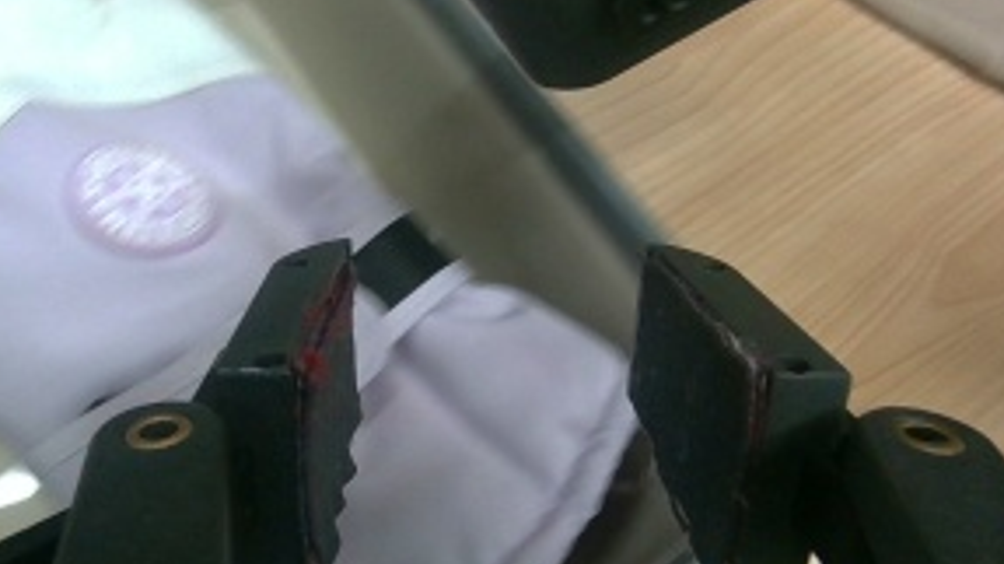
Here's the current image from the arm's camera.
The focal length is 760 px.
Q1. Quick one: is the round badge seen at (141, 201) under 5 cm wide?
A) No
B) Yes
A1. B

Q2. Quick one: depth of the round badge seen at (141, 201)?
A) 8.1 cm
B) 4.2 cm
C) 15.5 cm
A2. C

